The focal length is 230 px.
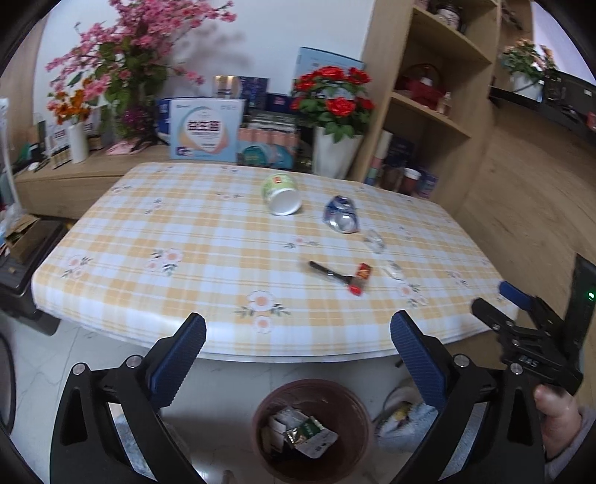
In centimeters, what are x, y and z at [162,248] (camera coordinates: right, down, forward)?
(-23.4, 0.2, 35.4)

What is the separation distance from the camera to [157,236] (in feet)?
1.22

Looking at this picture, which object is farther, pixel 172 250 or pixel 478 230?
pixel 478 230

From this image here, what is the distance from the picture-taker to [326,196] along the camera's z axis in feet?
2.06

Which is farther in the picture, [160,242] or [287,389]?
[287,389]

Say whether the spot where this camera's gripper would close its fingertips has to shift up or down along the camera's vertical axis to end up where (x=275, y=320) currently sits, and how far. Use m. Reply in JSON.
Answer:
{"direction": "down", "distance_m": 0.064}

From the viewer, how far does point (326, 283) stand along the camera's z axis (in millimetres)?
373

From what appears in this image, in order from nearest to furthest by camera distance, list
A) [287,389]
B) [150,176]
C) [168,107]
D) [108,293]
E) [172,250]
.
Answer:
[108,293]
[172,250]
[287,389]
[150,176]
[168,107]

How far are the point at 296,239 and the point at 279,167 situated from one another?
0.38 metres

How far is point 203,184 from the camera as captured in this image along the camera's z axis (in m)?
0.56

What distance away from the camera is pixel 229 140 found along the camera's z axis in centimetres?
72.6

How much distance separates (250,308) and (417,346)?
0.26m

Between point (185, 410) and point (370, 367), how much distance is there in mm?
668

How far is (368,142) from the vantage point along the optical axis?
701mm

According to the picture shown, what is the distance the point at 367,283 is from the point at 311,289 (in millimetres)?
107

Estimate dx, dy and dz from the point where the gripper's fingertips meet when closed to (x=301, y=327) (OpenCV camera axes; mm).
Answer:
(7, 74, 169)

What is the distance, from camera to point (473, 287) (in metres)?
0.45

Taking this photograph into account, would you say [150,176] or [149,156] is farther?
[149,156]

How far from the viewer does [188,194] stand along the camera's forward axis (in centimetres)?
50.6

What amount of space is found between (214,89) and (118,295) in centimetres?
79.8

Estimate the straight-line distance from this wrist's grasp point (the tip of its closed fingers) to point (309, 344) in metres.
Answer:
0.19

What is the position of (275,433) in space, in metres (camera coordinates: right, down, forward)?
(-0.058, 0.500, 0.466)

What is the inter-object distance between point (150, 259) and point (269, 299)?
8.38 inches

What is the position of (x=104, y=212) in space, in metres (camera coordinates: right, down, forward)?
(-0.447, -0.082, 0.390)

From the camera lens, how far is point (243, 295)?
0.32 metres

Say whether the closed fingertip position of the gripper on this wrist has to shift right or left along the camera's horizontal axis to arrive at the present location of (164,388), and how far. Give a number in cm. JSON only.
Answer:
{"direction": "left", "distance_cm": 4.7}

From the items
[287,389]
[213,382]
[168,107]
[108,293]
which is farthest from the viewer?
[168,107]
